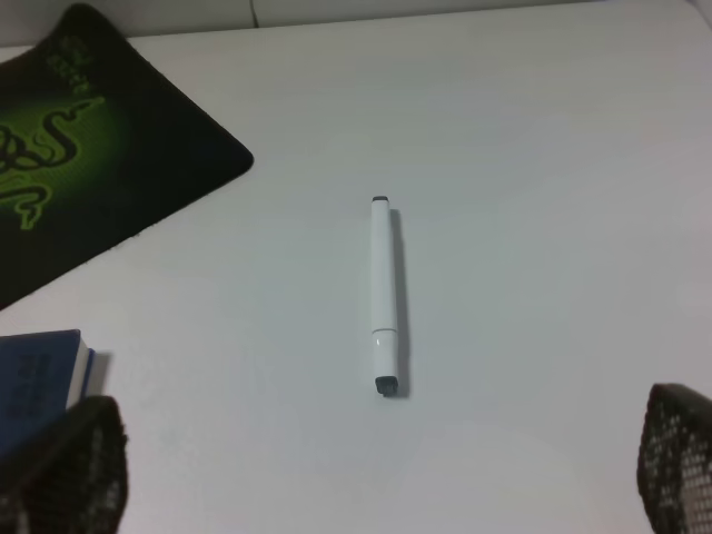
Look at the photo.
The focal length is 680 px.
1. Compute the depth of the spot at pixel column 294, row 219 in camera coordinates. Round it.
50 centimeters
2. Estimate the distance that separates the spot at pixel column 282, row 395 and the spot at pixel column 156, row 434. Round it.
8 centimeters
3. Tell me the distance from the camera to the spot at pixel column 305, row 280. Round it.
47 centimeters
